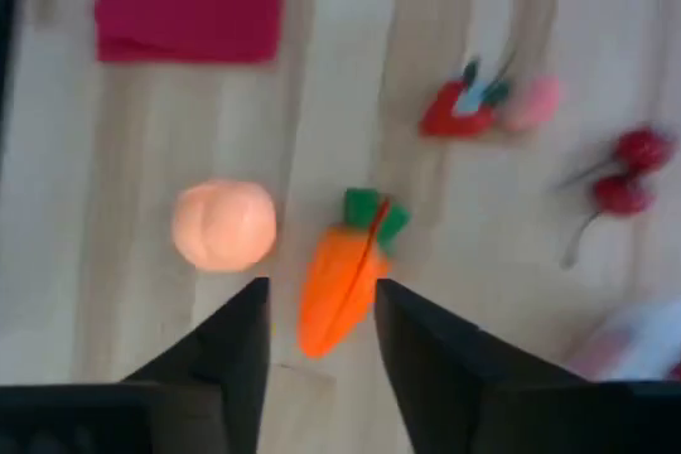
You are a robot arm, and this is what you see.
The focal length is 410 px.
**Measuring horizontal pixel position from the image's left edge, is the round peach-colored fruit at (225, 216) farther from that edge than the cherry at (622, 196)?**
no

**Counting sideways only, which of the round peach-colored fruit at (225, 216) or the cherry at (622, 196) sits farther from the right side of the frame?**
the round peach-colored fruit

